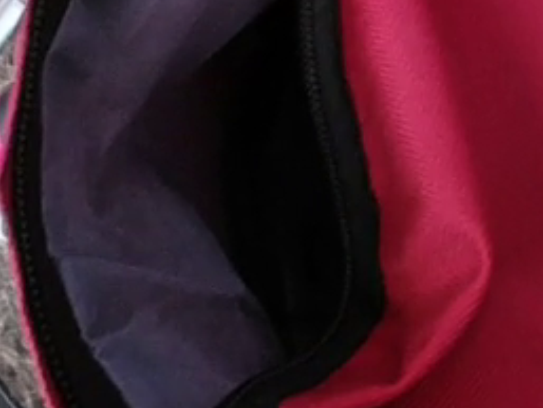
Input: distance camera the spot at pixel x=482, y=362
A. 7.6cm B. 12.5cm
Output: B.
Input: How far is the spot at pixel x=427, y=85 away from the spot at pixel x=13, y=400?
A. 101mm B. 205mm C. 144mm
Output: B.
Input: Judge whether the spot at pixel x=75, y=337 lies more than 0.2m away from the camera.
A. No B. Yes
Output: A.
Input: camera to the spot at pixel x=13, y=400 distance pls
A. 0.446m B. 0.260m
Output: B.
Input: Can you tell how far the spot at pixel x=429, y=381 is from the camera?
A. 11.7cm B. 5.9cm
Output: A.
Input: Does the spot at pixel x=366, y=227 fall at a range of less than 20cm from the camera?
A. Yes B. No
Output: A.
